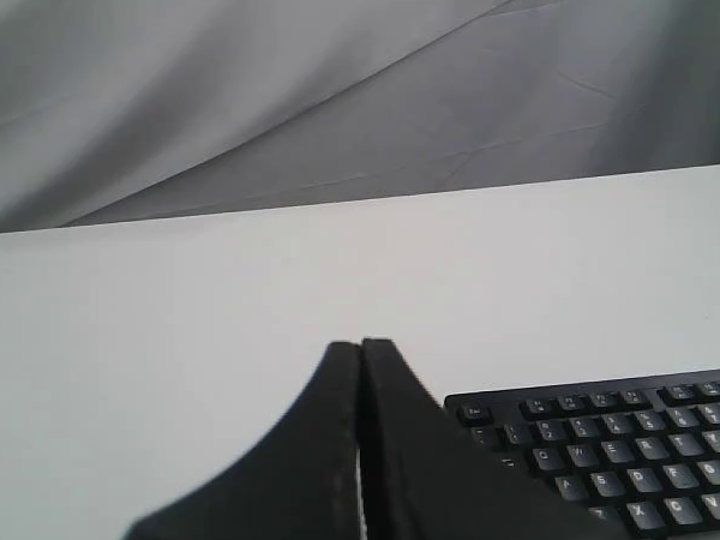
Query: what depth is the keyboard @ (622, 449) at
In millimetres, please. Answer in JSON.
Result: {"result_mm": 330}
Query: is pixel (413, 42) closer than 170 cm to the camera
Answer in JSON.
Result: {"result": true}
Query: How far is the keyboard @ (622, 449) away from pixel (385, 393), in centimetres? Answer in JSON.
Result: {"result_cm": 28.5}
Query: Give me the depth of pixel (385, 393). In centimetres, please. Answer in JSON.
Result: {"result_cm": 9.4}
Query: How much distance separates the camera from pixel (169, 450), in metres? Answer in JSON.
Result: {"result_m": 0.364}
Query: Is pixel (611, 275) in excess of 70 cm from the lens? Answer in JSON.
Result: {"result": false}
